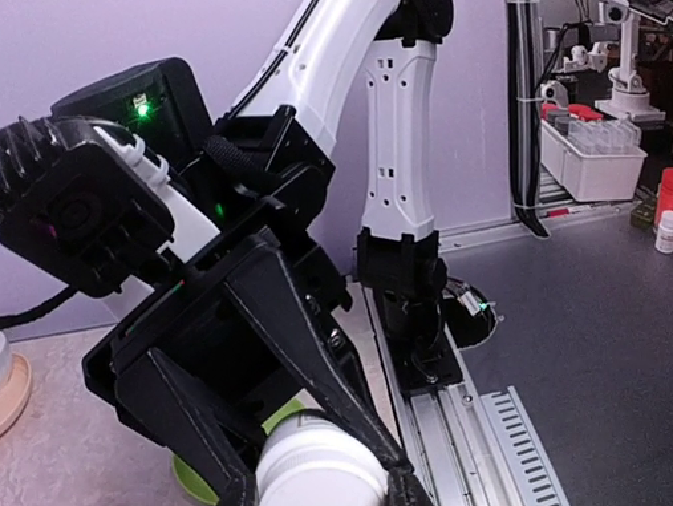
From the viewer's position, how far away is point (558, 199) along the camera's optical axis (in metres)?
0.773

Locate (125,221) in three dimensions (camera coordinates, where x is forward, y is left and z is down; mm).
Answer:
(115, 55, -9)

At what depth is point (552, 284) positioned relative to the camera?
0.589 metres

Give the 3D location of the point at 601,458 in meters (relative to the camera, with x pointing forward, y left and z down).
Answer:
(0.362, -0.251, 0.190)

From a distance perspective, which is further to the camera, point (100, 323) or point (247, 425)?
point (100, 323)

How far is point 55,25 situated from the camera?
0.512 m

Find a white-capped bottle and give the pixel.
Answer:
[321, 500]

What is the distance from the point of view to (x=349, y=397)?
120mm

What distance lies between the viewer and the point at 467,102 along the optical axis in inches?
25.42

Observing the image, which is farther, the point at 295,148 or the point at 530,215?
the point at 530,215

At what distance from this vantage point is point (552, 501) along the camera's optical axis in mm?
341

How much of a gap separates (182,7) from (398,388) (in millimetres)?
539

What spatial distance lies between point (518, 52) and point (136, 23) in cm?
52.6

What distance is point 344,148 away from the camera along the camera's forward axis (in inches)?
26.21

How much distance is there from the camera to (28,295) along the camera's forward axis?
722mm

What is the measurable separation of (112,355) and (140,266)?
51 mm

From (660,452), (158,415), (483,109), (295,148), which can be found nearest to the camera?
(158,415)

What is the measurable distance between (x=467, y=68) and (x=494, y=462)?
51.2cm
